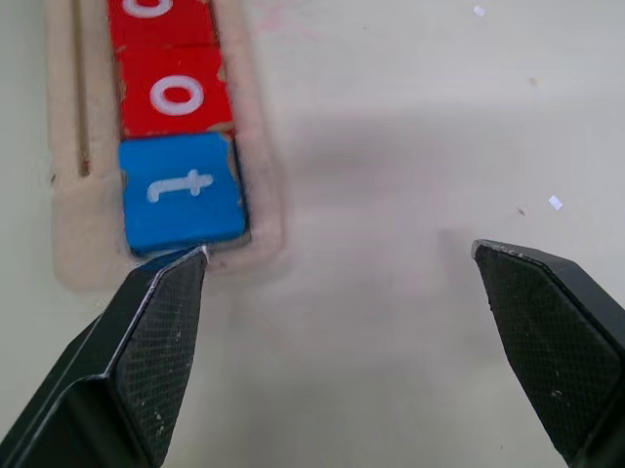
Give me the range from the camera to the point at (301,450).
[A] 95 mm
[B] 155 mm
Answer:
[A]
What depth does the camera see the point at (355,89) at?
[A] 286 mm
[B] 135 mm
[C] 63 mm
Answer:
[B]
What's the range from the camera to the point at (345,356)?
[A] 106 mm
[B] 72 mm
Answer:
[A]
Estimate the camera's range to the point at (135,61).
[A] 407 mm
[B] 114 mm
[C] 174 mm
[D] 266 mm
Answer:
[B]
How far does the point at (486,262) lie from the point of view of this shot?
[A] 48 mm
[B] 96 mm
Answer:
[B]
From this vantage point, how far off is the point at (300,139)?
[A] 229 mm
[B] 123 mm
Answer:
[B]
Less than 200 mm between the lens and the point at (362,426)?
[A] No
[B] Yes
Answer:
[B]
